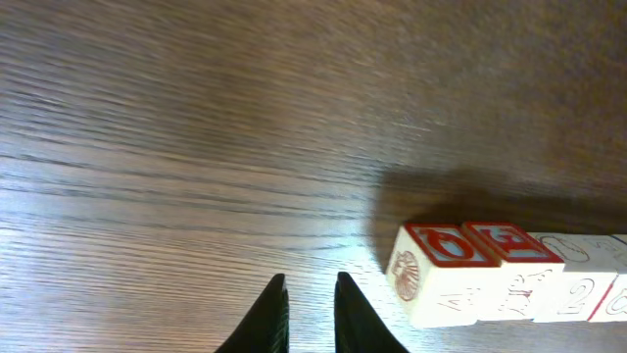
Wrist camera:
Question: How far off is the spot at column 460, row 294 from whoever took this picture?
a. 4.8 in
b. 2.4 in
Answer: a

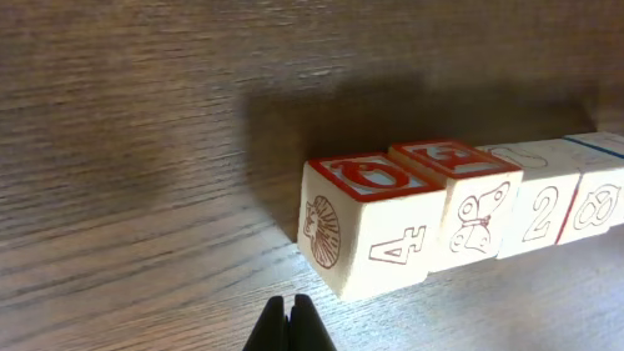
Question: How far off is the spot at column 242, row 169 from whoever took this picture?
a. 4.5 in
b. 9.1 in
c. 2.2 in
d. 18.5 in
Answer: a

